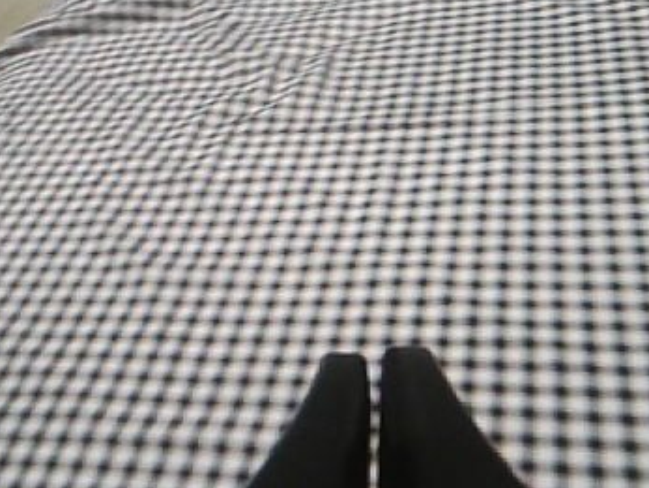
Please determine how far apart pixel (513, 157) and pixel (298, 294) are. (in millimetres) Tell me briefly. Around 236 mm.
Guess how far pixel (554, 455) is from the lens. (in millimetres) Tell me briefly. Somewhere near 586 mm.
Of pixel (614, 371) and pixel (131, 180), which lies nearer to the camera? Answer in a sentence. That would be pixel (614, 371).
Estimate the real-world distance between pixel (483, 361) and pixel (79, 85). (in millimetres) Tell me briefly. About 674 mm.
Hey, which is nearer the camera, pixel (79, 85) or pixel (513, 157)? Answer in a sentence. Pixel (513, 157) is closest.
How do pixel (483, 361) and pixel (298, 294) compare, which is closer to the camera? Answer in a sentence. Pixel (483, 361) is the nearer one.
